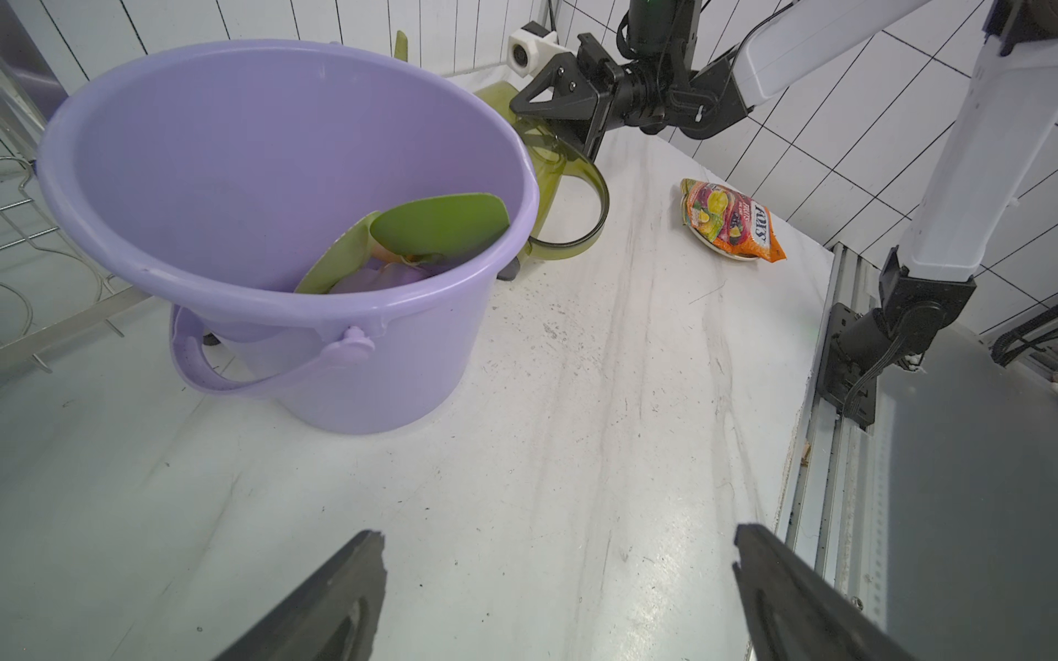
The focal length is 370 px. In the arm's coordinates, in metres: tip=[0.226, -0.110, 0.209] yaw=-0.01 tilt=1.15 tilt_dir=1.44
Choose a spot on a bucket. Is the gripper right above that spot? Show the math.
Bucket: at (371, 389)
Going straight down, the gripper lands at: (467, 604)
Offset right in the image ≈ -0.075 m
Offset up in the image ≈ 0.089 m
Image right, in the arm's axes = (cos(yaw), sin(yaw)) = (cos(-0.01), sin(-0.01)) = (1.000, -0.010)
Image up, in the arm's axes = (-sin(yaw), cos(yaw)) = (0.010, 1.000)
Move = offset right × image right + offset up × image up = -0.075 × (1.000, -0.010) + 0.089 × (0.010, 1.000) = (-0.074, 0.090) m
Target = tip + move = (0.226, -0.110) + (-0.074, 0.090) = (0.152, -0.020) m
Length of the move = √((-0.074)² + 0.090²) = 0.117 m
Lined up (within 0.02 m)? 0.117 ≥ 0.02, so no
